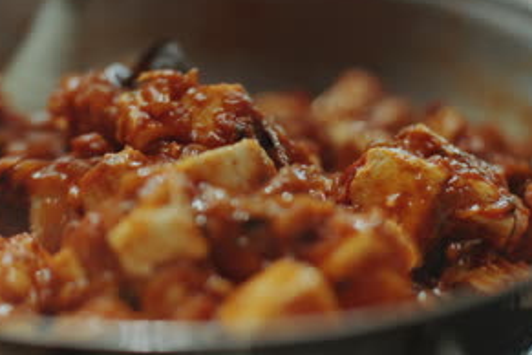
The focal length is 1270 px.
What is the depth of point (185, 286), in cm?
28.6
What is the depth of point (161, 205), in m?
0.296
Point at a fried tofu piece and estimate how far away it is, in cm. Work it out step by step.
Position in the image: (437, 191)
Edges: (357, 163), (527, 222)
Span in the image = √((527 − 357)² + (222 − 163)²) = 180 px
Real span ≈ 4.6 cm
Distance from the camera = focal length × real span ÷ span in the image = 1270 × 4.6 ÷ 180 = 32.5 cm
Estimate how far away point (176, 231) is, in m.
0.289
